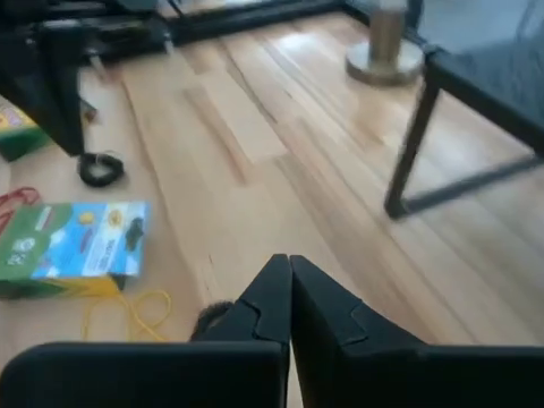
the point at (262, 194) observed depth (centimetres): 34.0
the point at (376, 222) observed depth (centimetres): 31.5
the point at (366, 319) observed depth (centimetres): 6.8
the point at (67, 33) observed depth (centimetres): 21.6
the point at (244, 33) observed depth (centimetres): 59.1
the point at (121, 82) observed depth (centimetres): 49.2
